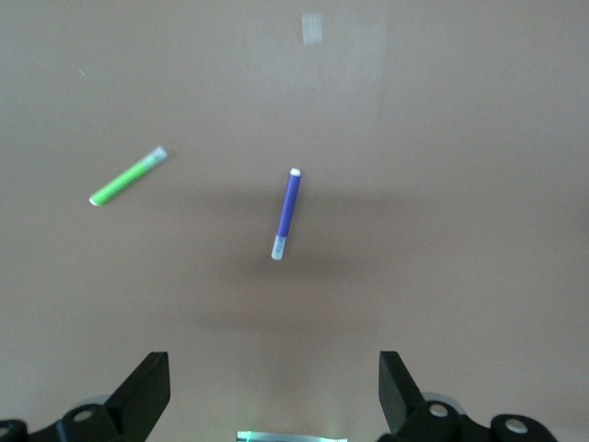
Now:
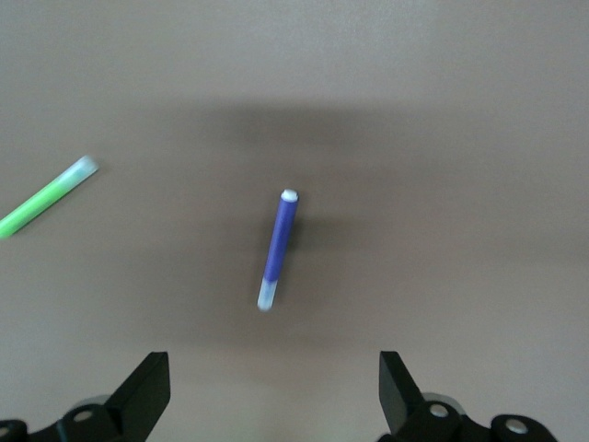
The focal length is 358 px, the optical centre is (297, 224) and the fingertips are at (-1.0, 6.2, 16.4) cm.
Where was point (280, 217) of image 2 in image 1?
[289, 186]
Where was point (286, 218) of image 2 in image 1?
[293, 188]
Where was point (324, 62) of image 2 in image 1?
[317, 85]
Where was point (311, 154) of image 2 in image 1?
[309, 145]
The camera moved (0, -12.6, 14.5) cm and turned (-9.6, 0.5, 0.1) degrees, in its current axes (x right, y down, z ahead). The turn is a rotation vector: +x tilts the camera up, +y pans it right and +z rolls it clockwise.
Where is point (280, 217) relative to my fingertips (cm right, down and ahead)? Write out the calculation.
Same point in image 1: (289, 186)
Lens distortion: small
Without the rotation = (289, 186) rotated by (9.6, -0.5, -0.1) degrees = (285, 124)
Disparity in y = 124 − 217 = -93 px
Pixels from centre = 124 − 224 = -100 px
Depth = (focal length × move down − pixels from centre × move ahead) ÷ disparity = (358 × (-12.6) − (-100) × 14.5) ÷ (-93) = (-4510.8 − (-1450)) ÷ (-93) = -3060.8 ÷ (-93) = 32.9 cm
Right of the camera = (x − centre x) × depth ÷ focal length = (280 − 297) × 32.9 ÷ 358 = -1.6 cm
Down from the camera = (y − centre y) × depth ÷ focal length = (217 − 224) × 32.9 ÷ 358 = -0.6 cm
Offset = (right, down, depth) − fingertips = (-1.6, -0.6, 32.9) − (-1.0, 6.2, 16.4) = (-0.6, -6.8, 16.5) cm
Between the fingers? no
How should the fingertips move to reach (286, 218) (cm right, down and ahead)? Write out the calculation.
Same point in image 1: (293, 188)
Lens distortion: small
Without the rotation = (293, 188) rotated by (9.6, -0.5, -0.1) degrees = (290, 126)
Disparity in y = 126 − 218 = -92 px
Pixels from centre = 126 − 224 = -98 px
Depth = (focal length × move down − pixels from centre × move ahead) ÷ disparity = (358 × (-12.6) − (-98) × 14.5) ÷ (-92) = (-4510.8 − (-1421)) ÷ (-92) = -3089.8 ÷ (-92) = 33.6 cm
Right of the camera = (x − centre x) × depth ÷ focal length = (286 − 297) × 33.6 ÷ 358 = -1.0 cm
Down from the camera = (y − centre y) × depth ÷ focal length = (218 − 224) × 33.6 ÷ 358 = -0.6 cm
Offset = (right, down, depth) − fingertips = (-1.0, -0.6, 33.6) − (-1.0, 6.2, 16.4) = (0.0, -6.8, 17.2) cm
Between the fingers? no
